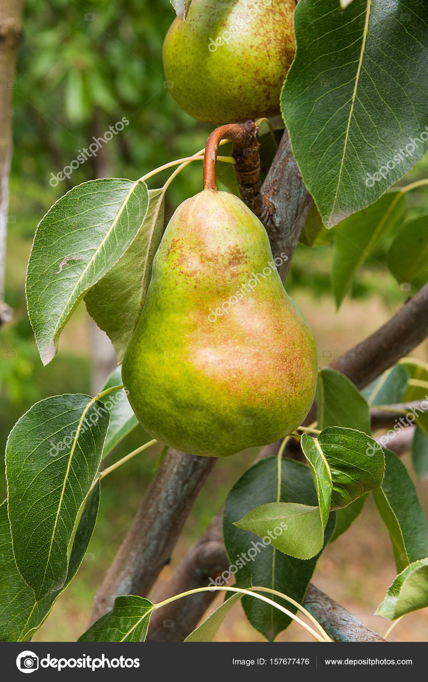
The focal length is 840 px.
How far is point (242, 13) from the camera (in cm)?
32.8
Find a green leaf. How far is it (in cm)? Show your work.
Pixel: (51, 483)
Endpoints: (37, 597), (67, 395)
Span in the image = √((67 - 37)² + (597 - 395)²) = 204 px
True span ≈ 8.2 cm
Distance from the camera = focal length · true span / span in the image = 840 · 8.2 / 204 = 33.8 cm
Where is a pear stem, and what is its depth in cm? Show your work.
Pixel: (214, 143)
Endpoints: (203, 185), (247, 120)
Span in the image = √((247 - 203)² + (185 - 120)²) = 78 px
True span ≈ 2.9 cm
Distance from the camera = focal length · true span / span in the image = 840 · 2.9 / 78 = 31.2 cm
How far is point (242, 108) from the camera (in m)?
0.341
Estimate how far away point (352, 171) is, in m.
0.311
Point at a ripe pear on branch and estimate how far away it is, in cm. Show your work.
Pixel: (217, 331)
Endpoints: (212, 135), (223, 454)
Span in the image = √((223 - 212)² + (454 - 135)²) = 319 px
True span ≈ 11.7 cm
Distance from the camera = focal length · true span / span in the image = 840 · 11.7 / 319 = 30.8 cm
